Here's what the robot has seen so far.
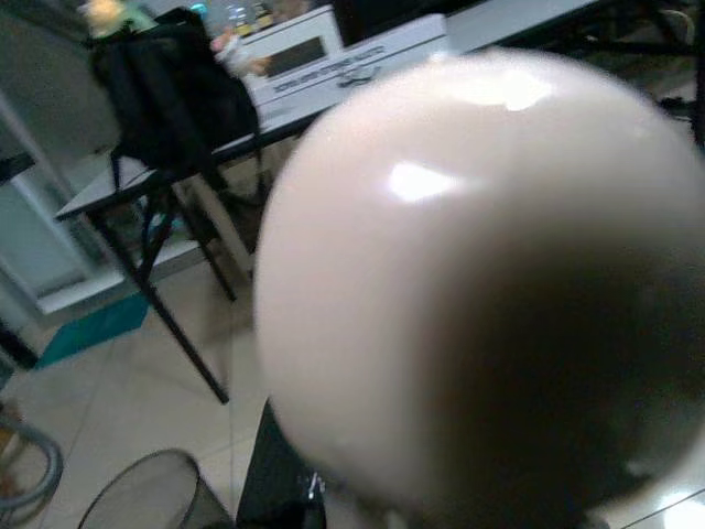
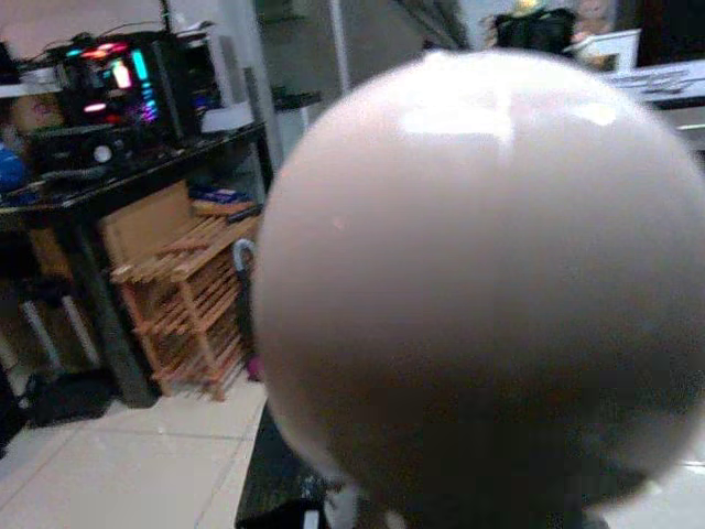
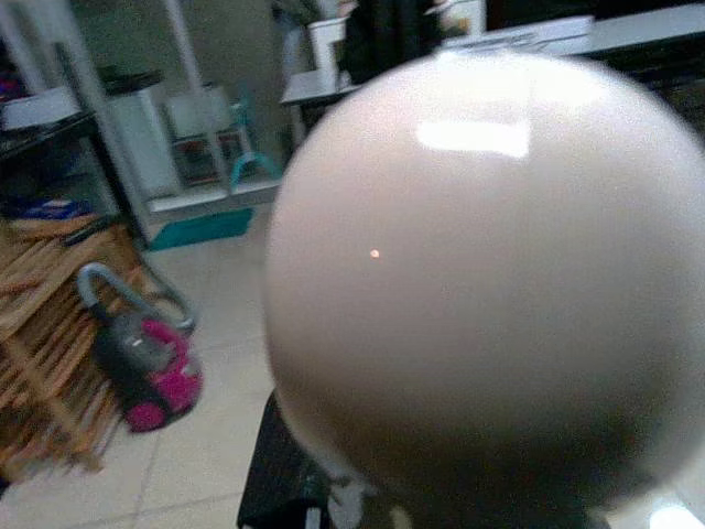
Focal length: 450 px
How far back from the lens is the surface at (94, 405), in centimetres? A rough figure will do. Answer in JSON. {"result_cm": 109}
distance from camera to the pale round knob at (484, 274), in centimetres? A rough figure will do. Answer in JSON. {"result_cm": 6}
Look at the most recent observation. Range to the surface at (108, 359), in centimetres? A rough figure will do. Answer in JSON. {"result_cm": 103}
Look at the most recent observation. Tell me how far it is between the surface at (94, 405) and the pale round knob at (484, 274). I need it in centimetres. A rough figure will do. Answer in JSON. {"result_cm": 126}
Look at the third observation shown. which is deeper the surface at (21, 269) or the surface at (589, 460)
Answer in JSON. {"result": "surface at (21, 269)"}
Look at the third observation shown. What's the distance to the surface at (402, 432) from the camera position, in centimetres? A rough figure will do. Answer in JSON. {"result_cm": 7}
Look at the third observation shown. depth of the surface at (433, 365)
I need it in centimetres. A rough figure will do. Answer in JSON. {"result_cm": 6}
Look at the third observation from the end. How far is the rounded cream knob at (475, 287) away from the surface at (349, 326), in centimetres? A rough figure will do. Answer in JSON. {"result_cm": 2}
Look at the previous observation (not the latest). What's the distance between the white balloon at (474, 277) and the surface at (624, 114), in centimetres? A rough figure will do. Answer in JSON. {"result_cm": 4}
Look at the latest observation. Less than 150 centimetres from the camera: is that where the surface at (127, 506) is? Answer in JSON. {"result": true}
